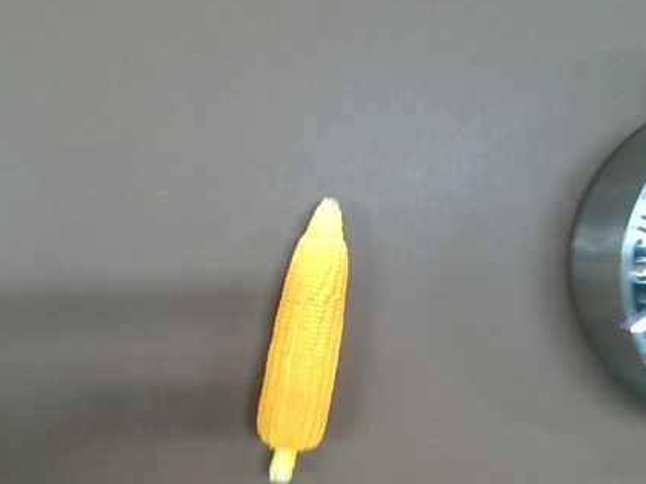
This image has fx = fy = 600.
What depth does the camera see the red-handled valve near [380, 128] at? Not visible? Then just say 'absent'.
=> absent
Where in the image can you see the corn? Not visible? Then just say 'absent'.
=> [305, 337]
